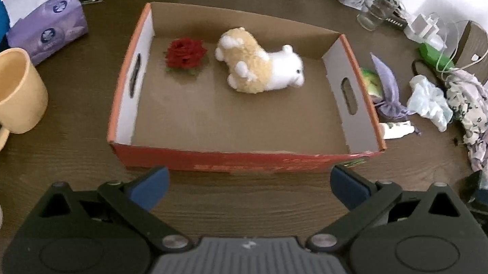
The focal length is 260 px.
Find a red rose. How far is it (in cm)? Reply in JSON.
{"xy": [186, 52], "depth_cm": 35.2}
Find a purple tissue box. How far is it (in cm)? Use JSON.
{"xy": [47, 24], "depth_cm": 27.7}
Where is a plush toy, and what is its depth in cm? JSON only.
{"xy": [260, 70], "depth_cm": 34.0}
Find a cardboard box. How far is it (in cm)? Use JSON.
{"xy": [352, 84], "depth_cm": 38.2}
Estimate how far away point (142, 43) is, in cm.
32.7
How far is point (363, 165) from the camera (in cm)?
37.1
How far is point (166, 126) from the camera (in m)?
0.319
